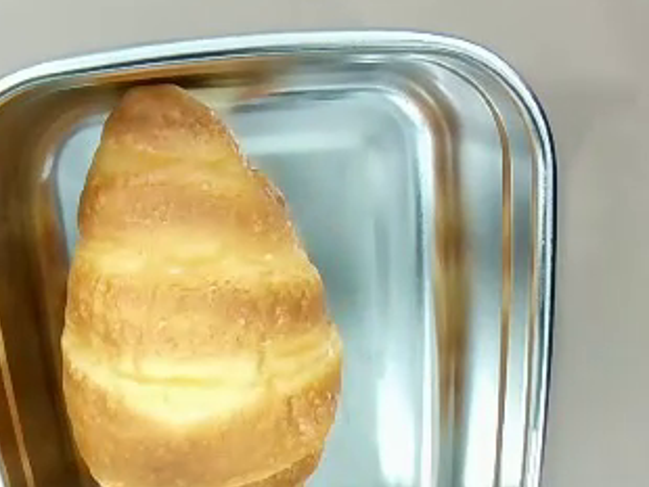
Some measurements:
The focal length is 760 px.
<question>For the log: distance between the bread located at (202, 373) and pixel (388, 306)?
Options: 0.7 cm | 1.5 cm | 7.1 cm | 3.3 cm</question>
<answer>7.1 cm</answer>
<question>Please identify which of pixel (560, 444) and pixel (361, 67) is nearest the camera.
Options: pixel (361, 67) | pixel (560, 444)</question>
<answer>pixel (361, 67)</answer>
<question>I'm wondering how far pixel (287, 477) is from the small steel pan located at (530, 224).
Options: 17.7 cm | 8.3 cm | 38.0 cm</question>
<answer>8.3 cm</answer>
<question>Pixel (174, 368) nearer to the lens than pixel (388, 306)?
Options: No | Yes</question>
<answer>Yes</answer>
<question>What's the depth of the bread located at (202, 373) in this frame?
Options: 15.7 cm | 10.7 cm</question>
<answer>15.7 cm</answer>
<question>Which one is closer up, the small steel pan located at (530, 224) or pixel (572, 266)?
Options: the small steel pan located at (530, 224) | pixel (572, 266)</question>
<answer>the small steel pan located at (530, 224)</answer>
<question>What's the camera's distance to pixel (371, 481)?
Options: 16.0 cm | 11.3 cm | 7.9 cm | 22.6 cm</question>
<answer>22.6 cm</answer>
